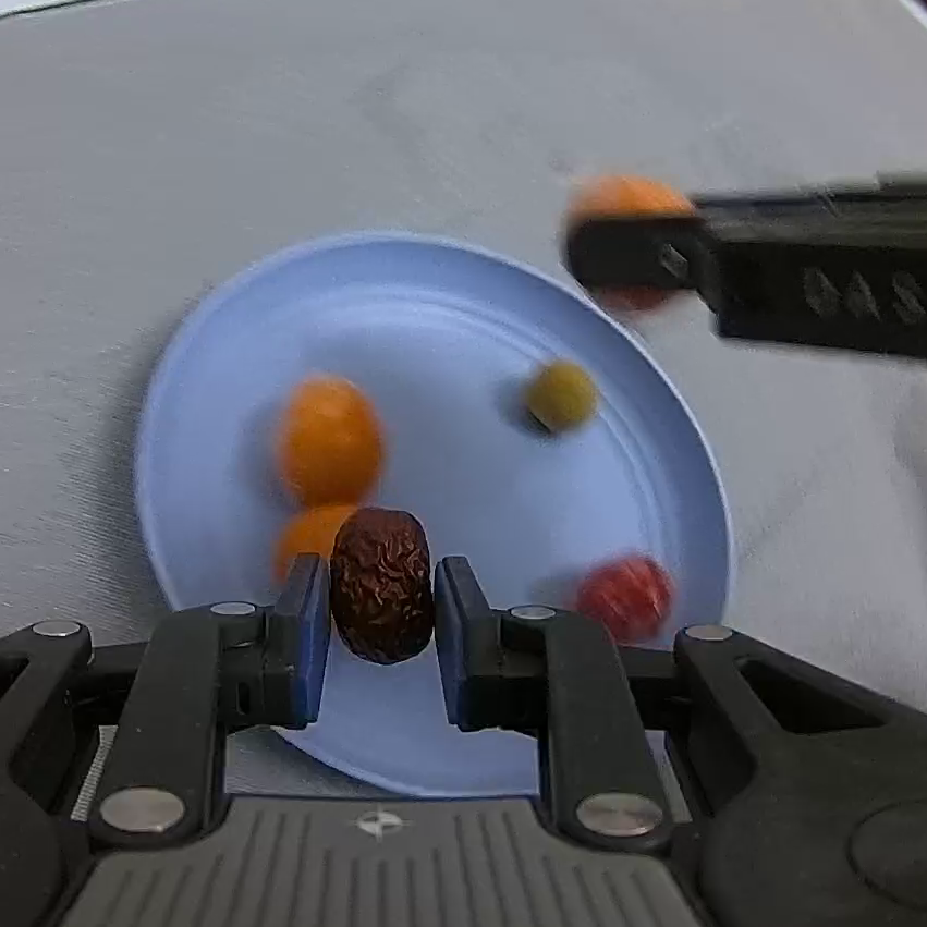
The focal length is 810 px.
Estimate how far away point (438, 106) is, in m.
0.39
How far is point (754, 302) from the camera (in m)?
0.13
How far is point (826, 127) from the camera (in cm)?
52.9
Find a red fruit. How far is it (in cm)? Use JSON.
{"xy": [630, 593], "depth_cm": 23.6}
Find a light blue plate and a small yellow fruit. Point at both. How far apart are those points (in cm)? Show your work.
Light blue plate: at (442, 332), depth ≈ 29.8 cm
Small yellow fruit: at (563, 395), depth ≈ 28.1 cm
Offset across the image ≈ 4.8 cm
Depth offset = 29.8 − 28.1 = 1.7 cm
Distance = √(offset across the image² + depth offset²) = √(4.8² + 1.7²) = 5.1 cm
